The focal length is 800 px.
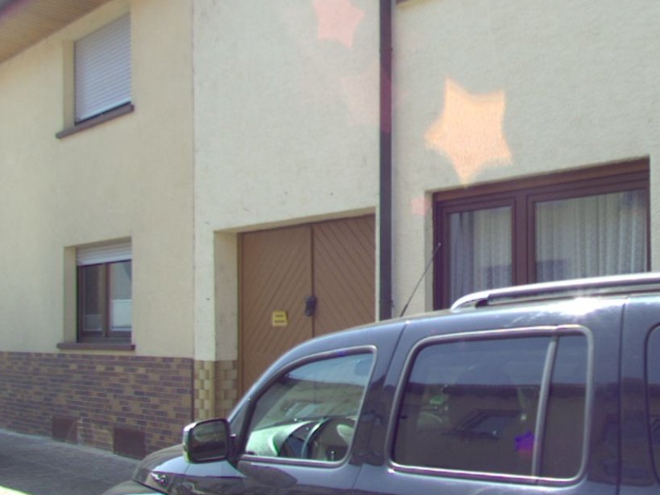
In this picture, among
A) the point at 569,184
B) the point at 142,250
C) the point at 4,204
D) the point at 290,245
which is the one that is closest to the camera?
the point at 569,184

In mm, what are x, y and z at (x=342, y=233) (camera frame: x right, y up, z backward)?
(140, 116, -7420)

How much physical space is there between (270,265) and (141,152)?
2.49 m

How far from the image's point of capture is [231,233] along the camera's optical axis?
8.76 m

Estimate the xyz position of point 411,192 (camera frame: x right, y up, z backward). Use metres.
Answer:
(0.66, 0.42, -6.39)

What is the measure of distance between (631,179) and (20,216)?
9.89 metres

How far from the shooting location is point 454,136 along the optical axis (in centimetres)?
607

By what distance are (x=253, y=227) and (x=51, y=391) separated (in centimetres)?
462

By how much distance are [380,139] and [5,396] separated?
8.58m

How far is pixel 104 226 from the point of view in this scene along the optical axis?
10.5m

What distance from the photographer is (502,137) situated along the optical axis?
225 inches

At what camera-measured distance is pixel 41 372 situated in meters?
11.7

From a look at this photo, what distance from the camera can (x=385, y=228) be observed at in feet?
21.2

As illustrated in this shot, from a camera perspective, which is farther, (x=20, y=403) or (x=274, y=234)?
(x=20, y=403)

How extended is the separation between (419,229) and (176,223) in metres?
3.72

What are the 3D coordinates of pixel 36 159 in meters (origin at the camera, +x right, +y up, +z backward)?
(-4.01, 1.17, -12.20)

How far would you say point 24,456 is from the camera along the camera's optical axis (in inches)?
404

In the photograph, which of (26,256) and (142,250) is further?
(26,256)

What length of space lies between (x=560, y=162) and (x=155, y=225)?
18.1ft

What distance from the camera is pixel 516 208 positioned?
226 inches

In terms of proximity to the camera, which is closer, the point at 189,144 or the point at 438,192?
the point at 438,192

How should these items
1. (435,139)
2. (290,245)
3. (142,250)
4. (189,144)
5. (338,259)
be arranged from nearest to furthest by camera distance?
(435,139)
(338,259)
(290,245)
(189,144)
(142,250)

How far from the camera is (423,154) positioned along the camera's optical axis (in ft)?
20.7
